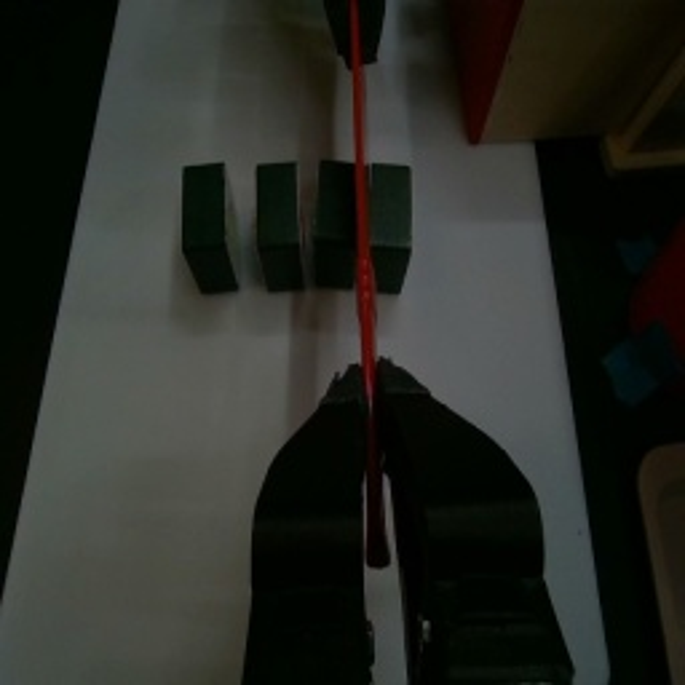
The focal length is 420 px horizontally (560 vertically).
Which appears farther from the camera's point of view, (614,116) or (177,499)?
(614,116)

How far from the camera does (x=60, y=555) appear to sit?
16.6 centimetres

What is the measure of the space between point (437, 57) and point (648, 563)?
0.699 ft

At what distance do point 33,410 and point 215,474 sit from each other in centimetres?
8.2

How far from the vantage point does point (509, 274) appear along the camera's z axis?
8.03 inches

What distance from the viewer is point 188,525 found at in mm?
171

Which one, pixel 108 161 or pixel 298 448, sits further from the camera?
pixel 108 161

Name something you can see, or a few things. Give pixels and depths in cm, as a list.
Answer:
- widest dark green sushi block (338,223): 17.1 cm

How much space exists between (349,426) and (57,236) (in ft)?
0.589

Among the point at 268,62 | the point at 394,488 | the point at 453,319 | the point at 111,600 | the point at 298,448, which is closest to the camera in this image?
the point at 298,448

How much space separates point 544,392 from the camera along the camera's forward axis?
0.626 ft

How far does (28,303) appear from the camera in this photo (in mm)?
190

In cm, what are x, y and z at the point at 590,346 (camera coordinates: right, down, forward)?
(11.6, 0.1, 19.7)

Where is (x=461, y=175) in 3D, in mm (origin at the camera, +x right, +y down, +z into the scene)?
(60, -65, 216)

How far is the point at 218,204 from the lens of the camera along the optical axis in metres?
0.170

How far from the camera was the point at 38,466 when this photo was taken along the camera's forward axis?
0.173 m

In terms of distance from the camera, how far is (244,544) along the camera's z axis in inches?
6.70

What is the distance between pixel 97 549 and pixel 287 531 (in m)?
0.136
